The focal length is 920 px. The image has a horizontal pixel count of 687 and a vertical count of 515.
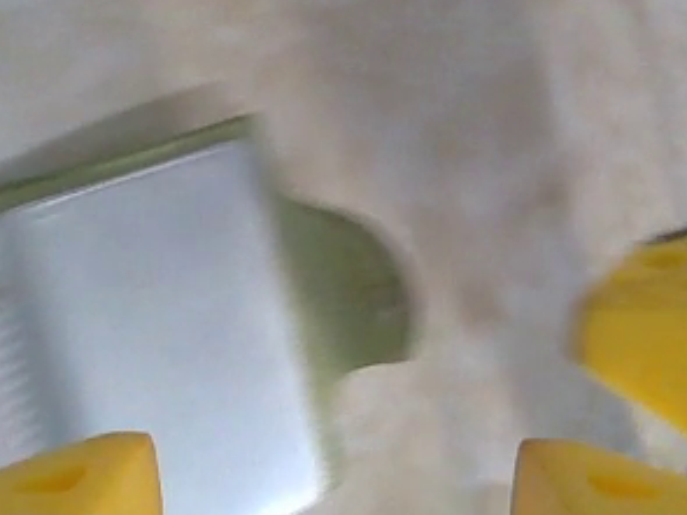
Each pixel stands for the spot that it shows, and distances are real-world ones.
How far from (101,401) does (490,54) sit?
20.4cm

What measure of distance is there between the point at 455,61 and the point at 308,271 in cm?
12.2

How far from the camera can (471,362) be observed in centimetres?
33.6

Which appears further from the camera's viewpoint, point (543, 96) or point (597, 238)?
point (597, 238)

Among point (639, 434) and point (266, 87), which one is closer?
point (266, 87)

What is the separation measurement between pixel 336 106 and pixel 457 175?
0.220ft

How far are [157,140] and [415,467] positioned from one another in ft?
0.48

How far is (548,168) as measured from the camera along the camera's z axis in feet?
1.24

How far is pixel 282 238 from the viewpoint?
9.58 inches

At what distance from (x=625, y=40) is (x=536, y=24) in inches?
3.25

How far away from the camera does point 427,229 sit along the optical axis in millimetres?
316

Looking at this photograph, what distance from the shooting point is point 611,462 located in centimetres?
8.8

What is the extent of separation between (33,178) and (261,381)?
0.08 m

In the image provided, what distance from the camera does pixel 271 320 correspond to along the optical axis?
24.4 centimetres

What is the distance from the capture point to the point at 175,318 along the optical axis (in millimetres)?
226

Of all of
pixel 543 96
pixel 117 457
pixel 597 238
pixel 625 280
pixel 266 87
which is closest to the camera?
pixel 117 457

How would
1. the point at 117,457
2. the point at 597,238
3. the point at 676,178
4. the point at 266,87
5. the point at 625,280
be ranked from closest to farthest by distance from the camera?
1. the point at 117,457
2. the point at 625,280
3. the point at 266,87
4. the point at 597,238
5. the point at 676,178

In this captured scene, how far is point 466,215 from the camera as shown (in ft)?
1.10

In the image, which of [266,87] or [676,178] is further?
[676,178]

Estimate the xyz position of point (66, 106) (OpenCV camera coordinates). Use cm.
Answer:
(-6.5, -3.5, 21.1)

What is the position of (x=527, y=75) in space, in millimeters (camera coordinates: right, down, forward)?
(74, -73, 365)

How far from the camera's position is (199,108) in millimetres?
241

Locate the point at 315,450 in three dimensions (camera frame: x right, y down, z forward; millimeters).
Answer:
(-8, 53, 262)
